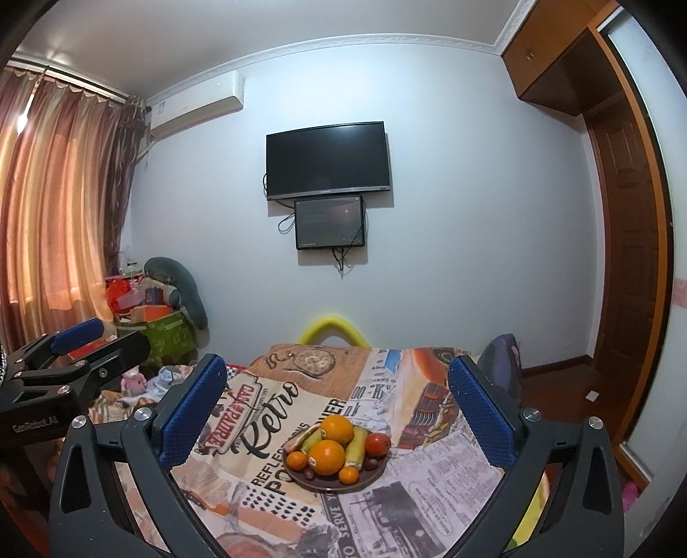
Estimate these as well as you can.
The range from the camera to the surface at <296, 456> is 38.9 cm.
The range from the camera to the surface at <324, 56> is 136.2 cm.
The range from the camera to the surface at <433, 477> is 34.9 cm.
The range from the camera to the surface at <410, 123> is 137.8 cm.
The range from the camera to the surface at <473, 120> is 131.1 cm.
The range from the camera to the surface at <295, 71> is 140.5 cm.
